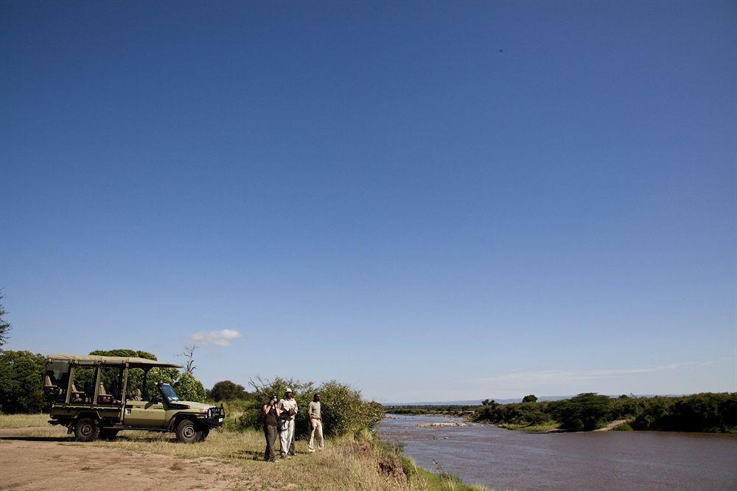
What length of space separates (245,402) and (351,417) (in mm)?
13857

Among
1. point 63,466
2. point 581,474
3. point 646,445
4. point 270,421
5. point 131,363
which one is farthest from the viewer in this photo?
point 646,445

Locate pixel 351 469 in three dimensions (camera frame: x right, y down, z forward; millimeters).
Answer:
(-442, 5717, 11727)

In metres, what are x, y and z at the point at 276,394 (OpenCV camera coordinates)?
(-4.46, 7.28, 22.36)

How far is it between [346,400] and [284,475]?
1050 centimetres

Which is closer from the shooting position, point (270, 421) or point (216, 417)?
point (270, 421)

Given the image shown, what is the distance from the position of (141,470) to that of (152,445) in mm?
4452

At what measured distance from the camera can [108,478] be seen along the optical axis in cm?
1045

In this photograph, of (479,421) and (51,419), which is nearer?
(51,419)

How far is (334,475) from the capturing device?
37.9 feet

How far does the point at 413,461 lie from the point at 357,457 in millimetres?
5035

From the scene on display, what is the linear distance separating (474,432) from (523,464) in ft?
86.9

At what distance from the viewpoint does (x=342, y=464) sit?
1267 centimetres

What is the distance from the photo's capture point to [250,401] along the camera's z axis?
2934 centimetres

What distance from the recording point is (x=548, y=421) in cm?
5194

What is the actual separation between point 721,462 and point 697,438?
12.7m

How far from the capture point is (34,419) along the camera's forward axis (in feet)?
85.0

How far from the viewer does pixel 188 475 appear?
1127 centimetres

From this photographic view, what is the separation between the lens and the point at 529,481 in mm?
18594

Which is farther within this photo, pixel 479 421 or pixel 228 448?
pixel 479 421

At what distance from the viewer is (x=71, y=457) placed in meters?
12.8

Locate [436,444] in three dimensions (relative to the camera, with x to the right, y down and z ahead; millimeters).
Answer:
(5192, 15155, 35000)

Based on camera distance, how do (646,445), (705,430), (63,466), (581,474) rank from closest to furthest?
(63,466)
(581,474)
(646,445)
(705,430)
